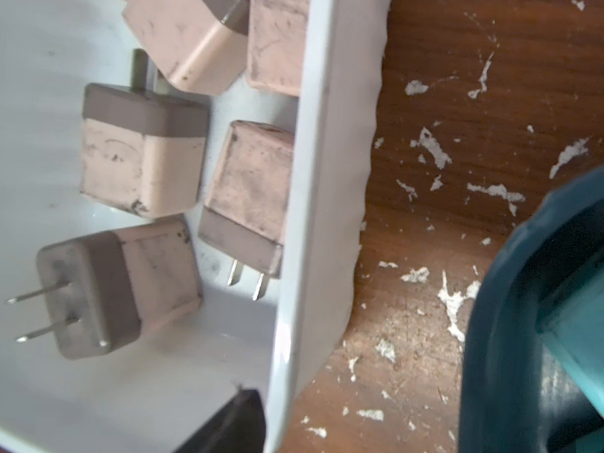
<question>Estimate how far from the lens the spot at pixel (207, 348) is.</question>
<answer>20.4 centimeters</answer>
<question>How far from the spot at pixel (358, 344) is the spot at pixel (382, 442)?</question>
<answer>4.1 centimeters</answer>
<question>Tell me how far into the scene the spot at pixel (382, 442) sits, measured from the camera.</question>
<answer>18.4 centimeters</answer>
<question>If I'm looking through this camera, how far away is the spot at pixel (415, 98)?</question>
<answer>15.3 centimeters</answer>
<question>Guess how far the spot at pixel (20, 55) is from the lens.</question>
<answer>20.2 centimeters</answer>
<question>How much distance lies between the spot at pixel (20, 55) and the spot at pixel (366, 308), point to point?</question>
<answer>17.3 centimeters</answer>
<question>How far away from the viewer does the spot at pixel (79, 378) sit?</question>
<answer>19.7 centimeters</answer>
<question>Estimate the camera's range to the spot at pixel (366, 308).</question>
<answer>17.8 centimeters</answer>
